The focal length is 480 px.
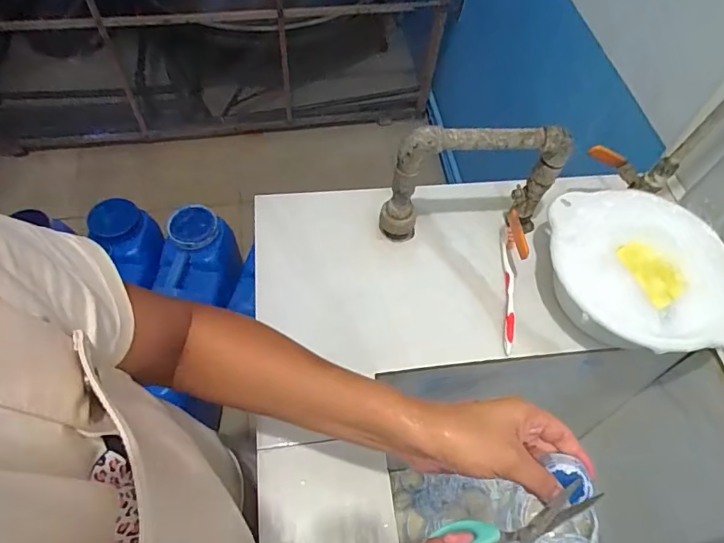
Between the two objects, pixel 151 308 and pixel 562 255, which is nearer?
pixel 151 308

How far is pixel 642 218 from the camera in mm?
548

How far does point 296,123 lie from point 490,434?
1.770 metres

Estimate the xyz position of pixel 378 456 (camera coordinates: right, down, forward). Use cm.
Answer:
(1.7, 18.9, 49.0)

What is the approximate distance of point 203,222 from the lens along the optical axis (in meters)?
1.184

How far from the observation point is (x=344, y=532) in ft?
1.530

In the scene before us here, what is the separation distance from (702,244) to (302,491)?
50.2 centimetres

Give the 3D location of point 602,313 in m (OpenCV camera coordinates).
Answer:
(0.242, 0.042, 0.482)

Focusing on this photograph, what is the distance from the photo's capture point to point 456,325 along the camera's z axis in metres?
0.575

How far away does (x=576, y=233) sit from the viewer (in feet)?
1.766

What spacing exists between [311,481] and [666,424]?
481 mm

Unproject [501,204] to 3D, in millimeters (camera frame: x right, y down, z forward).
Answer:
(197, -94, 674)

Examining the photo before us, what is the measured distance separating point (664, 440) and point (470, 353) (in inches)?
12.50

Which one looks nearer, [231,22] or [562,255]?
[562,255]

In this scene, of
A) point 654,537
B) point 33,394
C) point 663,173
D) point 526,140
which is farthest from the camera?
point 654,537

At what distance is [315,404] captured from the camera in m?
0.356

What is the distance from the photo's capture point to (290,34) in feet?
5.590

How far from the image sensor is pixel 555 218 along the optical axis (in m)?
0.571

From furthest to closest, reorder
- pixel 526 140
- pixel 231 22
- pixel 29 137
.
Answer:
1. pixel 29 137
2. pixel 231 22
3. pixel 526 140

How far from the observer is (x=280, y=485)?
1.566 feet

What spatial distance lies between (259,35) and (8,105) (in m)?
1.073

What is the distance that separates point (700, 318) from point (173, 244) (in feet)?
3.567

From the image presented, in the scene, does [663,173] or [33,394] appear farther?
[663,173]
